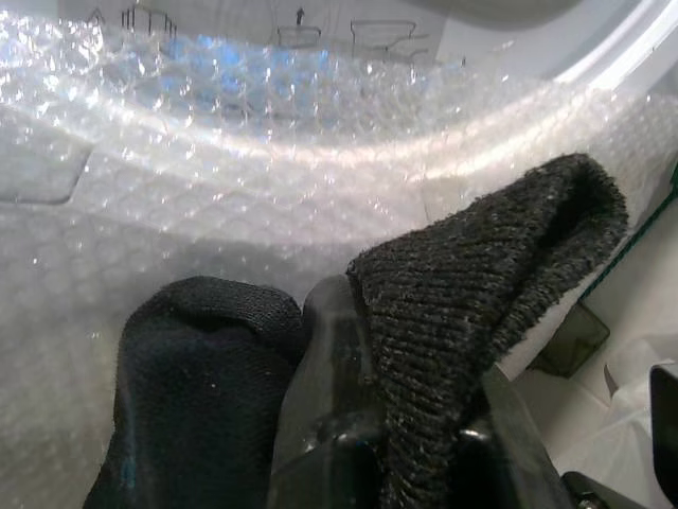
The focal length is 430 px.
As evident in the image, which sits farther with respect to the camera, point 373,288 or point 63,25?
point 63,25

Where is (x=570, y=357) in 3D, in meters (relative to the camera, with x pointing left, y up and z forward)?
(-0.243, -0.110, 0.454)

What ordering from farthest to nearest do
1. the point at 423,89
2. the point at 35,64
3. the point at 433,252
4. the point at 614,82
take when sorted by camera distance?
the point at 614,82 → the point at 423,89 → the point at 35,64 → the point at 433,252

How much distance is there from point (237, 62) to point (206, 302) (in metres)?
0.079

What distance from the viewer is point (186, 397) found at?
0.086m

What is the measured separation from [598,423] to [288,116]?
44.4cm

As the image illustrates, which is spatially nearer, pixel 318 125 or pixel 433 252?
pixel 433 252

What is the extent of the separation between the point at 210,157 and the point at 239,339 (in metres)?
0.063

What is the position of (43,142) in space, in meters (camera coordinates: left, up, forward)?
(0.080, 0.030, 0.115)

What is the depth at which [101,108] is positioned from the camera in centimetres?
12.1

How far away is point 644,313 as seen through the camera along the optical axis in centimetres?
41.5

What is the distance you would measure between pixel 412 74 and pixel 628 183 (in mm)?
162

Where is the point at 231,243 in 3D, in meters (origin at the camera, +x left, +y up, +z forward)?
(0.033, 0.003, 0.129)

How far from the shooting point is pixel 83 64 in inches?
4.57

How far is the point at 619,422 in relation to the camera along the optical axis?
37.2cm

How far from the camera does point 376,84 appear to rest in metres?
0.168

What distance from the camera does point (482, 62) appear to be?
0.195 m

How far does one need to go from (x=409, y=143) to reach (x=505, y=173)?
0.046m

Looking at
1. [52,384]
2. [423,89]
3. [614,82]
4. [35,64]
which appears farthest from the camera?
[614,82]

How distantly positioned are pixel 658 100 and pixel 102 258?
27.3cm

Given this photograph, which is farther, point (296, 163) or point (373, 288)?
point (296, 163)

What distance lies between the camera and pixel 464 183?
168mm

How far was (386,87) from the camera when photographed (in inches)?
6.76
